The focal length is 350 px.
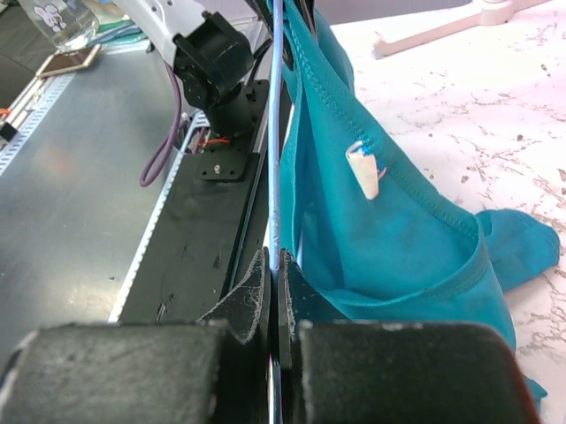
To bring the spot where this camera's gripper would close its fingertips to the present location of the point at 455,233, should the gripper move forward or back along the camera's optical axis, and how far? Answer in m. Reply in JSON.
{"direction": "forward", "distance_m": 0.071}

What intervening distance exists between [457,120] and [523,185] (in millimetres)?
114

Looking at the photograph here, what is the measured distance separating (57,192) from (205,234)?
0.932 feet

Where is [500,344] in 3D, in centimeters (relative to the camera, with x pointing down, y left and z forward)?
(1.3, -2.2, 3.4)

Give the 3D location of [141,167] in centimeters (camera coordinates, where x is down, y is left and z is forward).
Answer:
(-6.8, 20.9, 51.4)

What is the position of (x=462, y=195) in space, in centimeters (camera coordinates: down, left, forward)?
(-1.8, -19.2, 36.6)

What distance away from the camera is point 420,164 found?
1.312 ft

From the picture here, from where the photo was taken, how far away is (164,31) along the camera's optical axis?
1.216 ft

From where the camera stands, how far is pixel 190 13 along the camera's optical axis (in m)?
0.377

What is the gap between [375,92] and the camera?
0.484 meters

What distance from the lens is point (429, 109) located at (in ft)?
1.455

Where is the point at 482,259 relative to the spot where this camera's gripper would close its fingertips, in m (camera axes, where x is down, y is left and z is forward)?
(0.009, -0.129, 0.069)

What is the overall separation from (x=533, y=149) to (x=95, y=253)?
1.751 feet

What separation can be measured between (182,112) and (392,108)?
33.0 centimetres

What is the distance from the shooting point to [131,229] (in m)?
0.450

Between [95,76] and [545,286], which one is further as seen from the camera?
[95,76]

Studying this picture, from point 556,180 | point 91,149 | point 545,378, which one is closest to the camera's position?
point 545,378

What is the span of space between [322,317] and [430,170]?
1.172 feet

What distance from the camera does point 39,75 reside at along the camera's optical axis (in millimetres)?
759

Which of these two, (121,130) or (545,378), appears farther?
(121,130)

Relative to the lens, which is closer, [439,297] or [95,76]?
[439,297]

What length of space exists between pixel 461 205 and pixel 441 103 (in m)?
0.159

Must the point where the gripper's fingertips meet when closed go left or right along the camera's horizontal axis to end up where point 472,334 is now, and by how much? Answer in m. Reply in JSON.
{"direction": "right", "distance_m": 0.021}

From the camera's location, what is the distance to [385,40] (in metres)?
0.512

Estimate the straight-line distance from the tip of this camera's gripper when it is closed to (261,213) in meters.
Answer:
0.274

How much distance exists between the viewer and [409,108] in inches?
17.82

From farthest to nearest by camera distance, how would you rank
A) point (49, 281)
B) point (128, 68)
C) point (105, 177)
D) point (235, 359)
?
point (128, 68)
point (105, 177)
point (49, 281)
point (235, 359)
